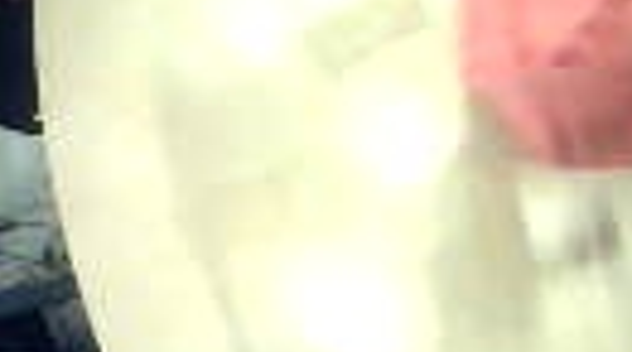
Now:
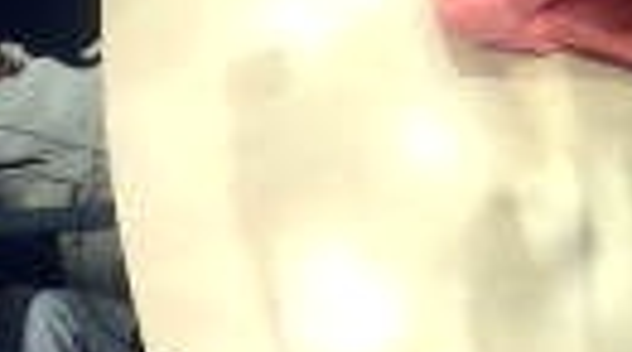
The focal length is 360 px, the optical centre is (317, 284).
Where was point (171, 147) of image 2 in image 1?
[153, 293]
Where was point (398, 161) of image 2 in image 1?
[445, 330]
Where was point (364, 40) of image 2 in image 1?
[391, 168]
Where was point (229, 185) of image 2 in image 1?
[234, 347]
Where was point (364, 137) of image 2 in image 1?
[401, 301]
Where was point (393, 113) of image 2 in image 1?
[437, 270]
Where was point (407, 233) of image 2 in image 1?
out of view
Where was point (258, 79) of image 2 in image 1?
[251, 217]
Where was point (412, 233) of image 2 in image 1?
out of view
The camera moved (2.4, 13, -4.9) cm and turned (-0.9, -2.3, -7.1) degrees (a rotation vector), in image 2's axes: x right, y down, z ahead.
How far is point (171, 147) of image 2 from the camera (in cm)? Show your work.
Same point in image 1: (153, 293)
Lens distortion: too large to triangulate
Depth ≈ 34.6 cm
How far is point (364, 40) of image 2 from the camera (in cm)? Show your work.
Same point in image 1: (391, 168)
Lens distortion: too large to triangulate
Depth ≈ 25.6 cm
